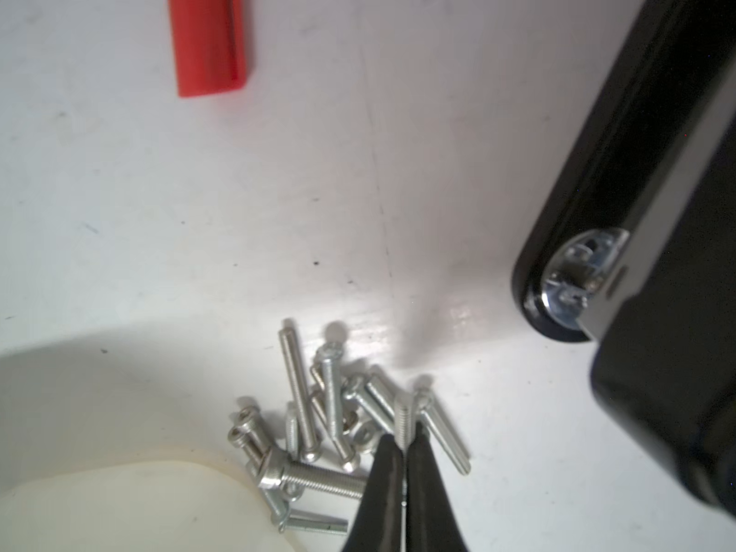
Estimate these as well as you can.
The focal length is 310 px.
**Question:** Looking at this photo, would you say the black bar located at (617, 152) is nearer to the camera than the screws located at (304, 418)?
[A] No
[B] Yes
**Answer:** [B] Yes

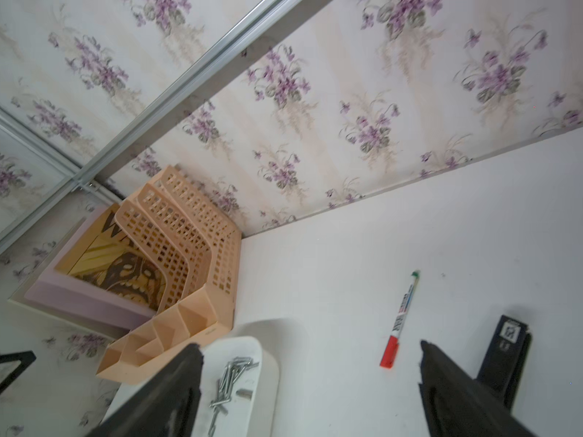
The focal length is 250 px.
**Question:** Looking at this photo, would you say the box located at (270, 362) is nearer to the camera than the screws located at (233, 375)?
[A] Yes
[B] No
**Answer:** [A] Yes

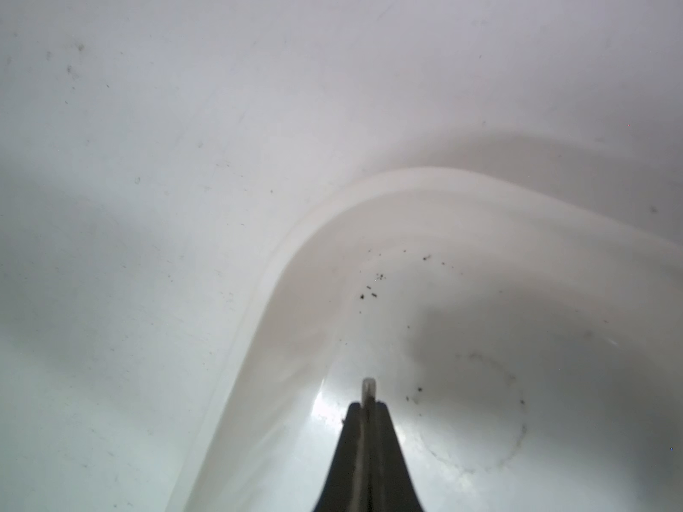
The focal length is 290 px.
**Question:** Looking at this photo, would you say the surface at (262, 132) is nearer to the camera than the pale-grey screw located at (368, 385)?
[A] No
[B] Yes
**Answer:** [A] No

